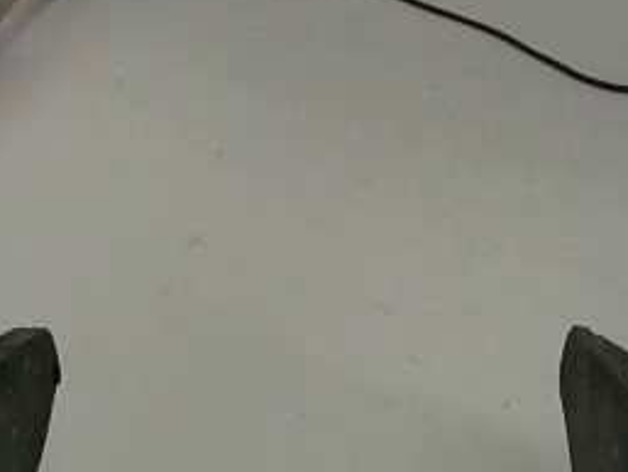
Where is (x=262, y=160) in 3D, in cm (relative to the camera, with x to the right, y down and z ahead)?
(-2.2, -3.3, 42.1)

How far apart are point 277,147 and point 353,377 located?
0.122 metres

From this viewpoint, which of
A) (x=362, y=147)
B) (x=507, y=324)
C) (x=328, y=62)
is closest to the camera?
(x=507, y=324)

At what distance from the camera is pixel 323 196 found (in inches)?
15.48

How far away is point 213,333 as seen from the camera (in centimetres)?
38.4

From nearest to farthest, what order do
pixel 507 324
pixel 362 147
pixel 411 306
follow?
pixel 507 324, pixel 411 306, pixel 362 147

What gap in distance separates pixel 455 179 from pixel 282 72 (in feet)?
0.384

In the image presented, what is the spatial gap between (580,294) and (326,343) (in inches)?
3.74

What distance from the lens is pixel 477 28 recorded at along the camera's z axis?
40.1 centimetres

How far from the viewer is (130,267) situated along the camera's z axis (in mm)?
425

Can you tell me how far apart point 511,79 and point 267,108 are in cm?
11.5

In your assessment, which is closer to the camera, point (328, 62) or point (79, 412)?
point (79, 412)

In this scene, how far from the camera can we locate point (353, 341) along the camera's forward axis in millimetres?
351

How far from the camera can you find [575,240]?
0.328 metres

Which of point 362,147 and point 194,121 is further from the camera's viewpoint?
point 194,121

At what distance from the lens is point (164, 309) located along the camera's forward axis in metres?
0.403

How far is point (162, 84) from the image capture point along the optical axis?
482mm

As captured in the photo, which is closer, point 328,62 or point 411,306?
point 411,306

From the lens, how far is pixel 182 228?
0.423m

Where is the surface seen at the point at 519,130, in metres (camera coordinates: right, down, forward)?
(0.078, -0.040, 0.364)

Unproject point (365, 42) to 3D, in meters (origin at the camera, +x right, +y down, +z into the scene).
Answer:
(0.023, -0.086, 0.428)

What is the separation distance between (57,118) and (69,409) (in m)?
0.176

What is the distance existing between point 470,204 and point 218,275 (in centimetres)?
11.0
